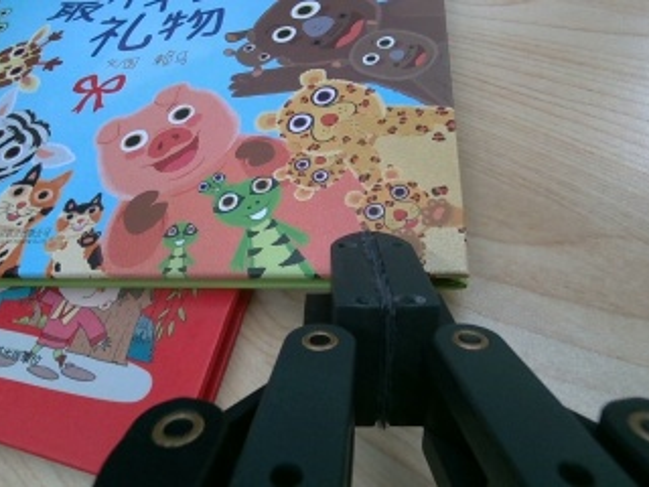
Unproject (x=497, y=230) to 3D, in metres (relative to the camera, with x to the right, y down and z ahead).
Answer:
(0.051, -0.004, 0.130)

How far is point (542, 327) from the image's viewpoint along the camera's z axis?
113 mm

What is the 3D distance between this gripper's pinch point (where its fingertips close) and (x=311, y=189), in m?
0.026

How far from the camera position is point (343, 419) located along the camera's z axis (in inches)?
2.06

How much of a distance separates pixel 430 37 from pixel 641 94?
0.073 metres

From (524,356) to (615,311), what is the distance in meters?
0.027

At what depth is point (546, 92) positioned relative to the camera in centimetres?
15.4

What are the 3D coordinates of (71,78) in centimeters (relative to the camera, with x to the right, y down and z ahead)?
(-10.3, -6.7, 18.0)

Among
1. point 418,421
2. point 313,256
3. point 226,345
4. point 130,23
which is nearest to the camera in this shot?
point 418,421

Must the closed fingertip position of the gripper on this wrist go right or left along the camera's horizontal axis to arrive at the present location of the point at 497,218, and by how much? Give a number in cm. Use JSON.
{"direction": "right", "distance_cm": 4.2}

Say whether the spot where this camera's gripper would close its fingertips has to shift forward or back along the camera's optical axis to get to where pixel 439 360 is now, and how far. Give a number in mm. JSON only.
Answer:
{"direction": "back", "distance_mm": 47}

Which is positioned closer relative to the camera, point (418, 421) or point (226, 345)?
point (418, 421)

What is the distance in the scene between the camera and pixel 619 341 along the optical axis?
0.352 ft

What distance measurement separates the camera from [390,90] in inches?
5.42

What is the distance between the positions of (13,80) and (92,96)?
5.0cm

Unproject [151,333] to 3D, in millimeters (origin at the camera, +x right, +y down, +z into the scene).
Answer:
(-48, 25, 124)

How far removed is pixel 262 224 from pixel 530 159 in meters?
0.089

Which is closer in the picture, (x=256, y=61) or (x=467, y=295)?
(x=467, y=295)

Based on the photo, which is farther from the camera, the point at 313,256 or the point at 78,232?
the point at 78,232

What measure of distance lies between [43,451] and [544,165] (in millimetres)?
163

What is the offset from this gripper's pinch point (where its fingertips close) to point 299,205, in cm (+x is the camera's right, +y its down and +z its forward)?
(-1.7, -1.6, 0.2)

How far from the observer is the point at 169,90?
0.164 meters

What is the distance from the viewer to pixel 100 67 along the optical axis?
0.586ft

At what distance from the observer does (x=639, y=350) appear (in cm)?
10.5

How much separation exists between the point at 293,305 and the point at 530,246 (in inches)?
2.75

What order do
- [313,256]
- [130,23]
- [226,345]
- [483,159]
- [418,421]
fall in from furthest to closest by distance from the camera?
1. [130,23]
2. [483,159]
3. [226,345]
4. [313,256]
5. [418,421]

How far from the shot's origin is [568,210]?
12.8cm
